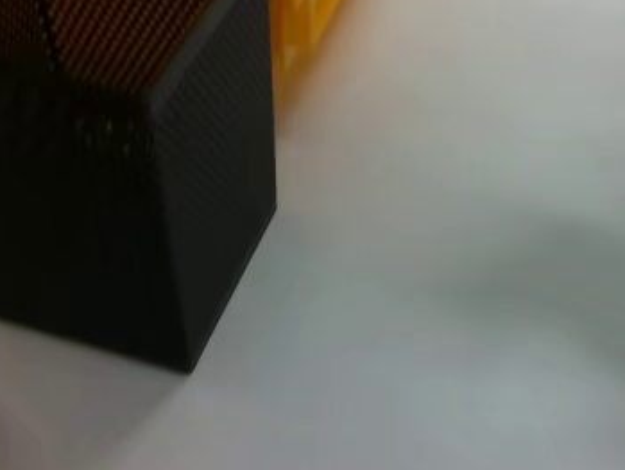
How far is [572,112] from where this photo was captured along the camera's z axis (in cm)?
39.2

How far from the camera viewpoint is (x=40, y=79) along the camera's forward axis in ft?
0.80

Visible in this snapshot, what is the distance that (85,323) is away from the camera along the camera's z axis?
313mm

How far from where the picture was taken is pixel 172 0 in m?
0.31

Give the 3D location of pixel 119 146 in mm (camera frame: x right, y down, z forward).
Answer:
(-43, -20, 250)

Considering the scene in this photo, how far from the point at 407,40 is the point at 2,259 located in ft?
0.60

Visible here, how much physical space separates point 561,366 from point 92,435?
13.6 cm

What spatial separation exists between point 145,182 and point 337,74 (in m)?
0.16

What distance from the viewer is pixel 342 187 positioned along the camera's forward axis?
367 mm

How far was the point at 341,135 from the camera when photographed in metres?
0.38

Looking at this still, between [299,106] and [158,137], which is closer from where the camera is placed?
[158,137]

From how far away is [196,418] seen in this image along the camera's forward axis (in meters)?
0.31

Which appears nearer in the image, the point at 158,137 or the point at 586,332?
the point at 158,137

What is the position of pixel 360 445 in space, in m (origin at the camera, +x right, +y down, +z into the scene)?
(0.013, 0.059, 0.303)

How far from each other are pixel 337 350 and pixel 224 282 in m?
0.04

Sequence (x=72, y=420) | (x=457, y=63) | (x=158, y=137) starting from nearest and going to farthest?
(x=158, y=137)
(x=72, y=420)
(x=457, y=63)

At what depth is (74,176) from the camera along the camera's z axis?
26.4 centimetres

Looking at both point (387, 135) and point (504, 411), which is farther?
point (387, 135)

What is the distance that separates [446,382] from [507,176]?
88 mm

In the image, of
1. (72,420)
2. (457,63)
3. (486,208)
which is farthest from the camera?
(457,63)

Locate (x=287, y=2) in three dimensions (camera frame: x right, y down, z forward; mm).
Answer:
(-7, -71, 336)

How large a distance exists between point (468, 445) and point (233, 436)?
6.5 centimetres

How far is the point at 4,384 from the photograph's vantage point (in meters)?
0.32
